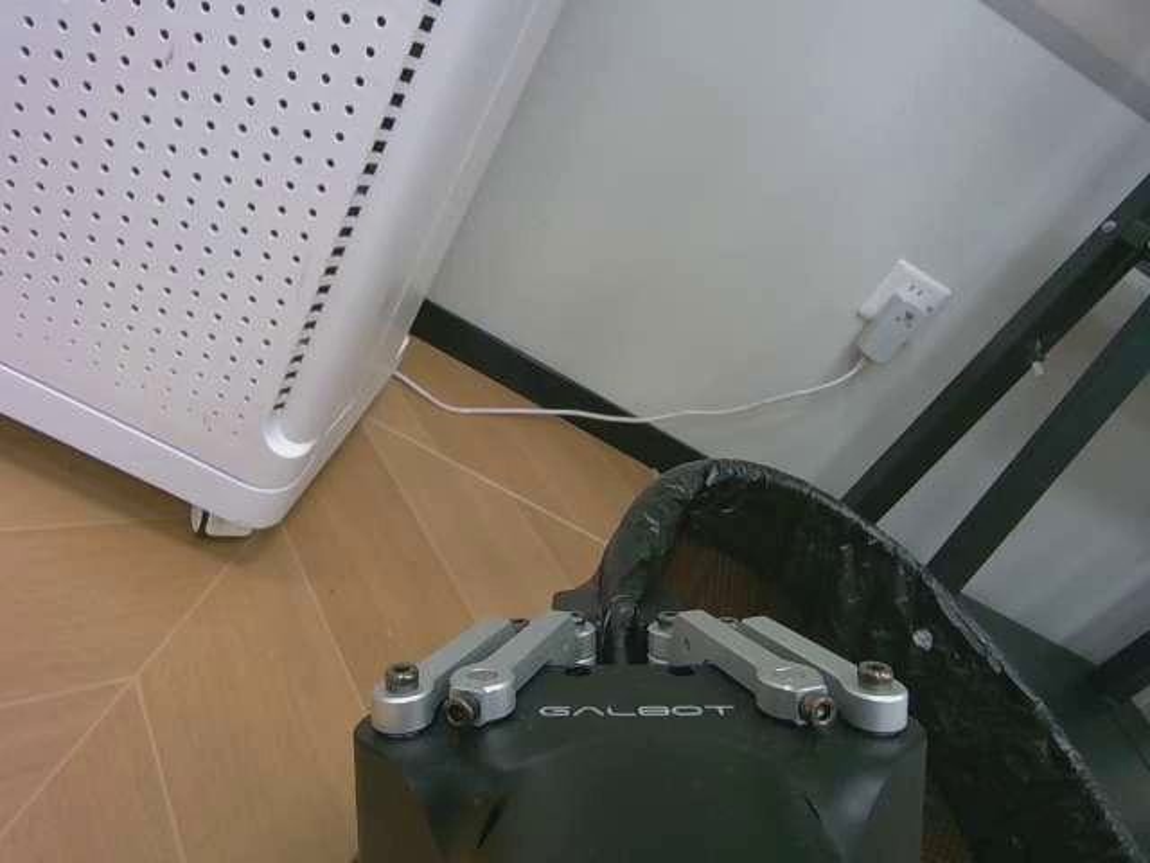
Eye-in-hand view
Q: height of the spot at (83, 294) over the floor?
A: About 186 mm.
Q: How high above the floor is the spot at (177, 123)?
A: About 322 mm.
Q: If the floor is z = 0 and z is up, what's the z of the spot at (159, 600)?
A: About 0 mm.
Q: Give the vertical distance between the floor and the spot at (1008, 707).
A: About 376 mm.
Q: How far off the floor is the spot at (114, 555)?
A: About 0 mm.
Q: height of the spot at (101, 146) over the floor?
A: About 287 mm.
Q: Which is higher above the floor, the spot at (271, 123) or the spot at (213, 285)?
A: The spot at (271, 123).
